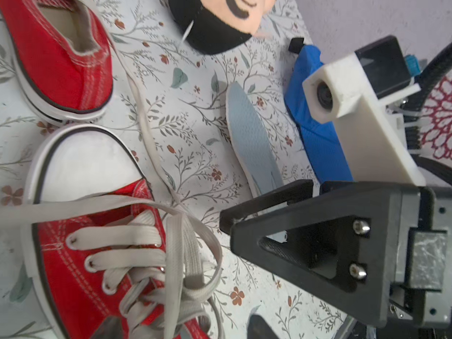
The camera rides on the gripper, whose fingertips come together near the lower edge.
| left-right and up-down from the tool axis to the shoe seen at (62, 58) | 3.0 in left, 3.4 in up |
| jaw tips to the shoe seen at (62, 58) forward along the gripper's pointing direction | 4.1 in |
